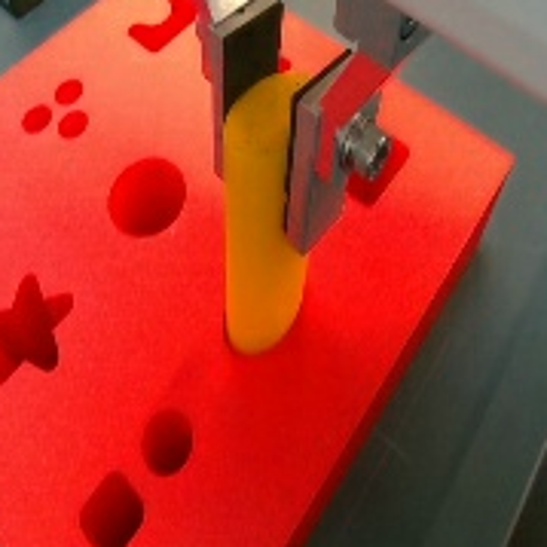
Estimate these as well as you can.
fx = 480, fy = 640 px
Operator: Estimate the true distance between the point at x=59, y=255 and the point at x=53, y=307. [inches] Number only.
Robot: 0.7
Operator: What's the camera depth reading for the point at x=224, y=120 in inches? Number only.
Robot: 5.4
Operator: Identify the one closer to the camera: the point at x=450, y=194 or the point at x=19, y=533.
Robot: point at x=19, y=533
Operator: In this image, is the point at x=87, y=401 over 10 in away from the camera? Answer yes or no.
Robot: No
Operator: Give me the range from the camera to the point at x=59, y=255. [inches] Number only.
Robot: 7.8
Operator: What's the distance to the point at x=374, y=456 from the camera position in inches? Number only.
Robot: 8.3
